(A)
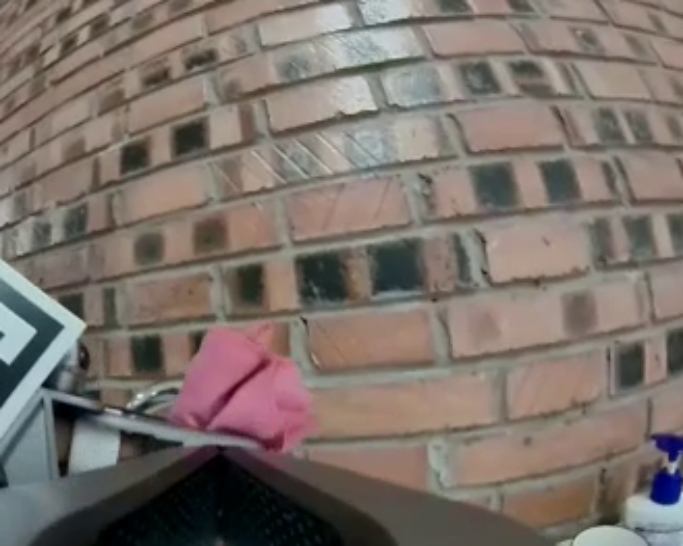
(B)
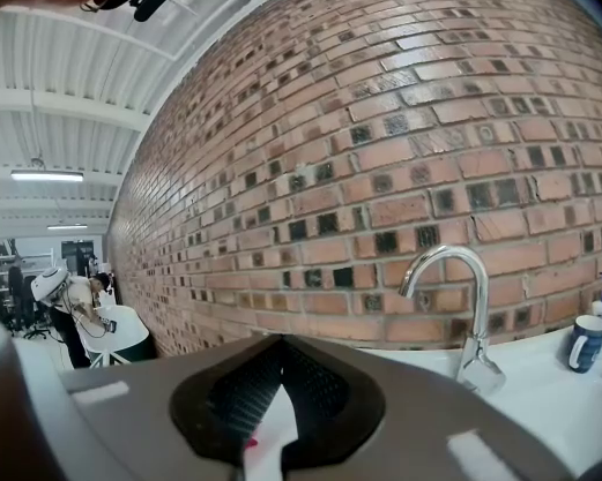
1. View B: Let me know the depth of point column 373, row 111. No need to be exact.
0.34 meters.
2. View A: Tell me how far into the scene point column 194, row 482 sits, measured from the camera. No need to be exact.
0.08 meters.
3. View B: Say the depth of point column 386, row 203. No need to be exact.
0.34 meters.
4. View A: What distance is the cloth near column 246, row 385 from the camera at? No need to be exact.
0.16 meters.
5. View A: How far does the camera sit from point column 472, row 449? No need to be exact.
0.27 meters.
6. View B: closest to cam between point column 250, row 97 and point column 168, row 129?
Point column 250, row 97.
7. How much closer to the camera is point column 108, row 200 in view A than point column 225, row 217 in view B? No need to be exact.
0.25 meters.
